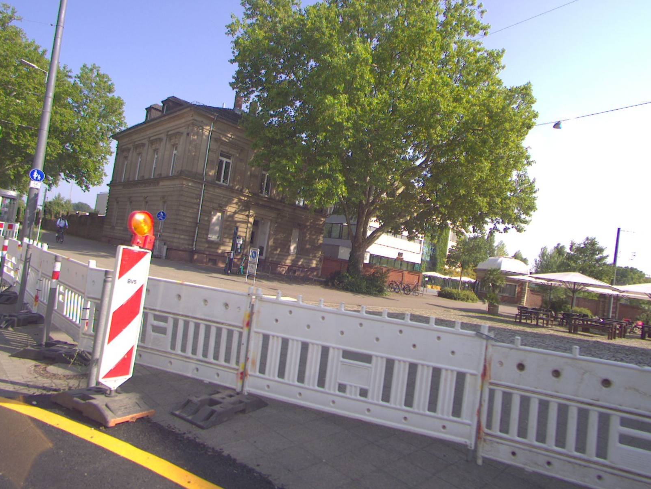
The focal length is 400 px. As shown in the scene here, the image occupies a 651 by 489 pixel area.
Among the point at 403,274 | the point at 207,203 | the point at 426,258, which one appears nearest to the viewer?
the point at 207,203

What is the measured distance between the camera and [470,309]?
96.0 feet

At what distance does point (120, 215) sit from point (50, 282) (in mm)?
32057

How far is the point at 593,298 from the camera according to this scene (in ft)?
172

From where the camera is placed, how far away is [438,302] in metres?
30.4

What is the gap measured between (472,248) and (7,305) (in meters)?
36.9

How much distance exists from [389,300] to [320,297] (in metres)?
6.45

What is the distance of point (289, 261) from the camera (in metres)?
32.9

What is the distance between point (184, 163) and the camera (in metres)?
27.2

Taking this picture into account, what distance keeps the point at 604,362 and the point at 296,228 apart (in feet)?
84.9

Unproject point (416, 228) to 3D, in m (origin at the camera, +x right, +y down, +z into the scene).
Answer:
(8.98, -1.48, 39.24)

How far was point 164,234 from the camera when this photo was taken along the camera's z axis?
2776cm

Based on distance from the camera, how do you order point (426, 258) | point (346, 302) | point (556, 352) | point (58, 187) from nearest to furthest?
point (556, 352) < point (346, 302) < point (58, 187) < point (426, 258)

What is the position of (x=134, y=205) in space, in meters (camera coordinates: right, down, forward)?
(-15.25, -2.98, 32.61)

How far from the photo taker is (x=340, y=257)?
38.2 meters

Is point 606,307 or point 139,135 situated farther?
point 606,307

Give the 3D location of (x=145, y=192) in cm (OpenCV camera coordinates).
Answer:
(-1382, -381, 3128)

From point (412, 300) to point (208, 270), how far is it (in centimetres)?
1382

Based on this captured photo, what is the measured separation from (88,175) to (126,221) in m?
13.4

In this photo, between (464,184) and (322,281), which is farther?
(322,281)

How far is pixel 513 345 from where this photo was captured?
10.3 metres

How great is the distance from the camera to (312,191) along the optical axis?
21.0m

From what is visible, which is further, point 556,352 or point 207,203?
point 207,203
